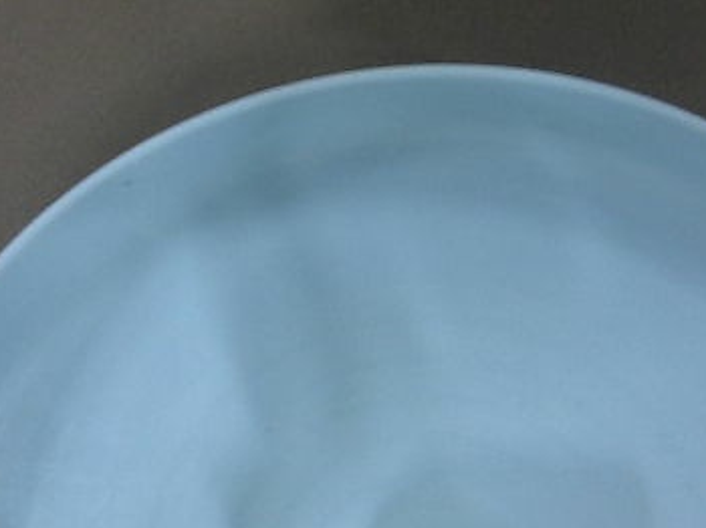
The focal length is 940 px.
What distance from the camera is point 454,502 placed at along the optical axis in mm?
168

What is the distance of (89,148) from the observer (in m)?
0.160

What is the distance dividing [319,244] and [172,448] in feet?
0.146

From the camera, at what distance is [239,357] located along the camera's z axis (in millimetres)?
163

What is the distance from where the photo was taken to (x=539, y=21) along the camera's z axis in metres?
0.156

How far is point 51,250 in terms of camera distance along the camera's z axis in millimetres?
144

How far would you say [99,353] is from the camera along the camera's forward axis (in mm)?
160

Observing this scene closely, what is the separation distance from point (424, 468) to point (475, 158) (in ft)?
0.184

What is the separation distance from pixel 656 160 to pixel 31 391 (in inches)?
4.30

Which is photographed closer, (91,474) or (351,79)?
(351,79)

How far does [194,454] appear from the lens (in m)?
0.166

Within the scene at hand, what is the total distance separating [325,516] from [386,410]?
2.2 cm

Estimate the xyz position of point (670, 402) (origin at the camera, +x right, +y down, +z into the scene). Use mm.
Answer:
(55, 24, 163)

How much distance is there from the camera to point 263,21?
156 millimetres

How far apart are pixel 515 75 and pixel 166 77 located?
0.196 feet

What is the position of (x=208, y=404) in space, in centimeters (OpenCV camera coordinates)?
(-2.5, 2.4, 16.4)

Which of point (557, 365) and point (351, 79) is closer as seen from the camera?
point (351, 79)

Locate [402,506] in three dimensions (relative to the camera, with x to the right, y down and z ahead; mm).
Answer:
(9, 43, 168)

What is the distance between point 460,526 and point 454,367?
29 millimetres

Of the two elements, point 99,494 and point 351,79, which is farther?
point 99,494

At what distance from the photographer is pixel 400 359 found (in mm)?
164
